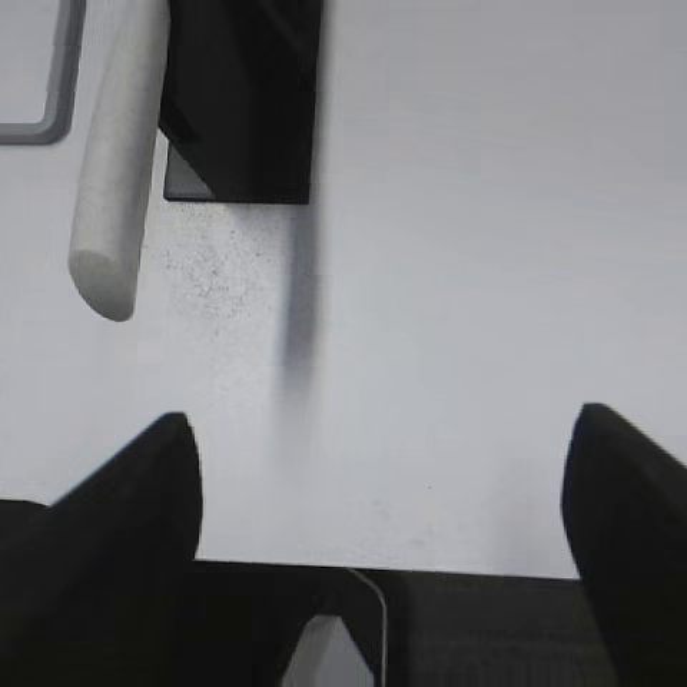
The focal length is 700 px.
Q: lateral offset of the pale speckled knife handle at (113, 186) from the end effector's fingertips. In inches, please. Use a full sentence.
With respect to the gripper tips, the lateral displacement of the pale speckled knife handle at (113, 186) is 3.4 in left.
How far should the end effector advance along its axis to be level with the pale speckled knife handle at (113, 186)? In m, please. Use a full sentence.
Along the gripper's pointing direction, the pale speckled knife handle at (113, 186) lies ahead of the fingertips by 0.127 m.
